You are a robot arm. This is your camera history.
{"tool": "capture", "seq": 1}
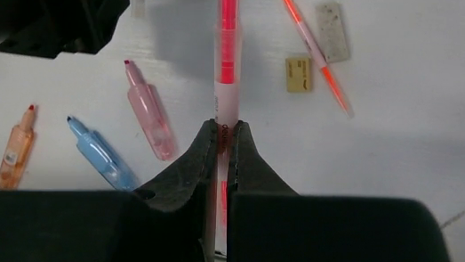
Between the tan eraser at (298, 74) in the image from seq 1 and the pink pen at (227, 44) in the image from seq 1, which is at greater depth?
tan eraser

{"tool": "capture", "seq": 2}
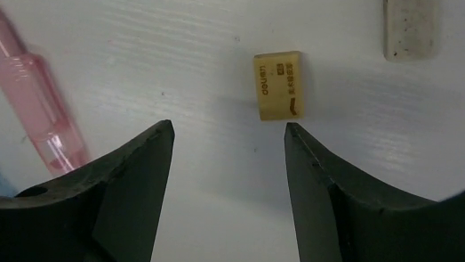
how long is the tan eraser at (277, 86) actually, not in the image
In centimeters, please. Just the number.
3.3

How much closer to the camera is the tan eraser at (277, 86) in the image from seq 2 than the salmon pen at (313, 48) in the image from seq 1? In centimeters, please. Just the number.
15.8

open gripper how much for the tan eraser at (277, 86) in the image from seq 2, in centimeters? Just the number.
2.2

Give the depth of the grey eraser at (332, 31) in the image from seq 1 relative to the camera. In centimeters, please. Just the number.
31.9

